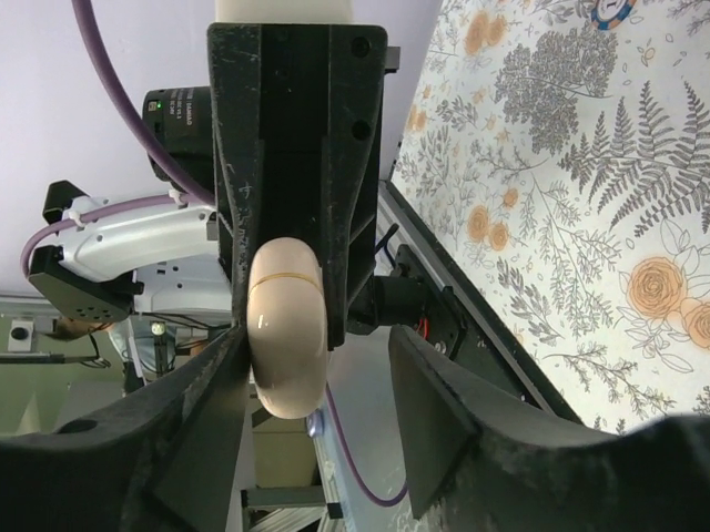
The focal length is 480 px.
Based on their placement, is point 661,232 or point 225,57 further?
point 661,232

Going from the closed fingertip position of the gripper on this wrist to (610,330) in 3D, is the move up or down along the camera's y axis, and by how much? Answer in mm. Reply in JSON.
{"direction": "down", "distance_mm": 26}

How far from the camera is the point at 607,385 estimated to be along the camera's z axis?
1.143 ft

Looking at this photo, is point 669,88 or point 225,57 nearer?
point 225,57

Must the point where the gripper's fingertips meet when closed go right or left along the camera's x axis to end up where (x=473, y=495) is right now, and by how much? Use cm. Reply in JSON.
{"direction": "right", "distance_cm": 2.8}

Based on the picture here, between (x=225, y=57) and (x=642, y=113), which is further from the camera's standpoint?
(x=642, y=113)

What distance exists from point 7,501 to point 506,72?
53.5 cm

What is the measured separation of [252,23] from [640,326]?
0.989 ft

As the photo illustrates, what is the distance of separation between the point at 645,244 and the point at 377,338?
18.66 inches

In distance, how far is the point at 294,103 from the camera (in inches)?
7.86

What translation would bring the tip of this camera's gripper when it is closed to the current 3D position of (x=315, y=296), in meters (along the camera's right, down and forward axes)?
(0.000, -0.012, -0.017)

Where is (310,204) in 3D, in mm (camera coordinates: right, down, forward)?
(-20, -27, 212)

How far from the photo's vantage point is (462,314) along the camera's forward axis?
52.9cm

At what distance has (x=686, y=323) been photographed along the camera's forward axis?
30.0cm

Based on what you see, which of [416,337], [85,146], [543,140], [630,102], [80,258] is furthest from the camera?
[85,146]

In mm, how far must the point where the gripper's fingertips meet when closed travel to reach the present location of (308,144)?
92

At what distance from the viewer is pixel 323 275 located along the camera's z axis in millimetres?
158

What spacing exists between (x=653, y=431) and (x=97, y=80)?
2.586ft

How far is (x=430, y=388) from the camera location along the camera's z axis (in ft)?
0.312

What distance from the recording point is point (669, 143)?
320mm

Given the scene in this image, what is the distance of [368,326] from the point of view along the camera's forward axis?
56.5 cm

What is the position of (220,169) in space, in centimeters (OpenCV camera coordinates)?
(-5.7, -4.1, 20.0)

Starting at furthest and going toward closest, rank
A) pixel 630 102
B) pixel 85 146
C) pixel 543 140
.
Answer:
pixel 85 146 → pixel 543 140 → pixel 630 102

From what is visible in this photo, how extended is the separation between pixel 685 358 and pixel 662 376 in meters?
0.019

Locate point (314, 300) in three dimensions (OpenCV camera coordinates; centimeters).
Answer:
(-1.1, 1.0, 13.1)

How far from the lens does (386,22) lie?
715 millimetres

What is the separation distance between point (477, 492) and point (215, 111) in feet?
0.525
